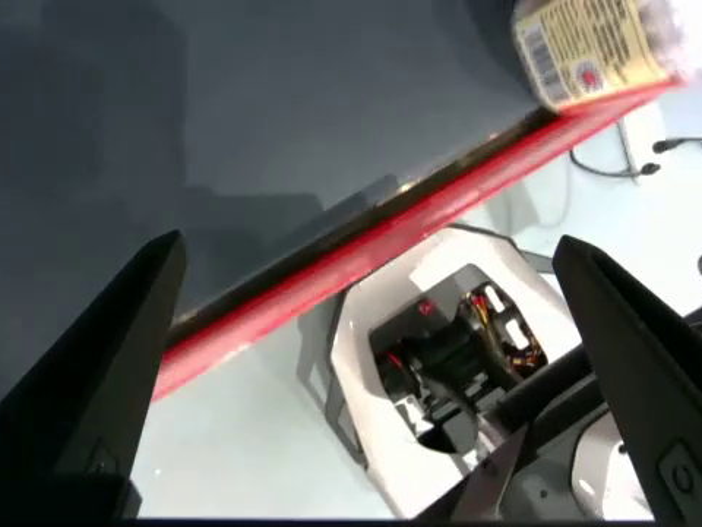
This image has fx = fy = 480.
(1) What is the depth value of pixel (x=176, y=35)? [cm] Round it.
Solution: Seen from the camera, pixel (x=176, y=35) lies at a depth of 19 centimetres.
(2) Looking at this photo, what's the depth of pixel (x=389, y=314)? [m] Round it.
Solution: The distance from the camera to pixel (x=389, y=314) is 1.01 metres.
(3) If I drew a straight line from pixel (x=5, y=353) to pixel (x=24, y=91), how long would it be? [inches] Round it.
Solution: The distance separating pixel (x=5, y=353) and pixel (x=24, y=91) is roughly 4 inches.
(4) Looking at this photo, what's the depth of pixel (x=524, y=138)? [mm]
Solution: The distance between the lens and pixel (x=524, y=138) is 223 millimetres.
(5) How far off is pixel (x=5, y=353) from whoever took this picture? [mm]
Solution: In this image, the depth of pixel (x=5, y=353) is roughly 198 millimetres.
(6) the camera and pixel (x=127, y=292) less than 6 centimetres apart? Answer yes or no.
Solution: No
